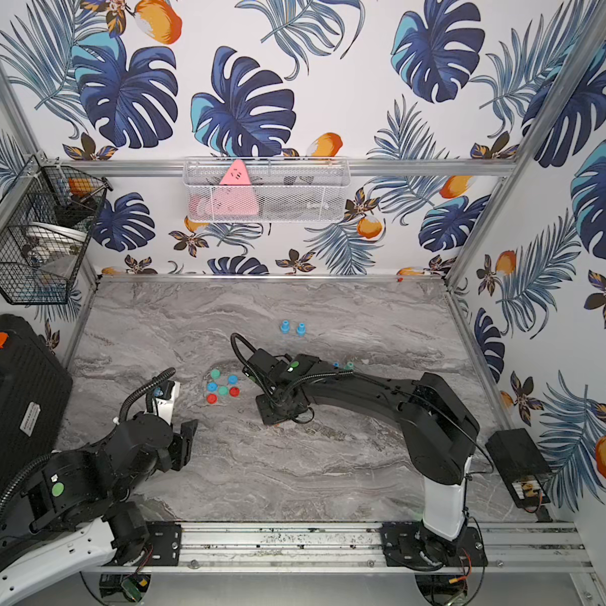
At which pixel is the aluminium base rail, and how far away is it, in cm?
(207, 546), 77.3 cm
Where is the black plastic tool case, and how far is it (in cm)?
(8, 413), 72.9 cm
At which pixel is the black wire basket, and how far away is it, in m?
(34, 251), 0.847 m
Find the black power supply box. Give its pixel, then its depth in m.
(513, 452), 0.819 m
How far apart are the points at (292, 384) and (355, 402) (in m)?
0.107
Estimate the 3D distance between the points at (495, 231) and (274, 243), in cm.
63.2
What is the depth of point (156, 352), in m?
1.062
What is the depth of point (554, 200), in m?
0.796
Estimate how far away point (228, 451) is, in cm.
88.7
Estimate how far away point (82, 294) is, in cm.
123.1
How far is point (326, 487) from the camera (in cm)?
83.9
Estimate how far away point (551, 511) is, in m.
0.851
